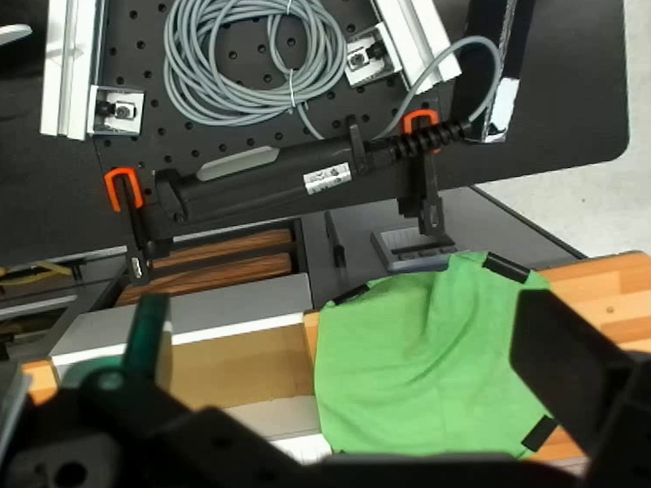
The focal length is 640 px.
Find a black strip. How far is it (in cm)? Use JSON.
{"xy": [498, 264], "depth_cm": 74.0}
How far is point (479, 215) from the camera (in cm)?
102.5
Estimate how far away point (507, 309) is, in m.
0.755
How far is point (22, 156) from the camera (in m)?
0.745
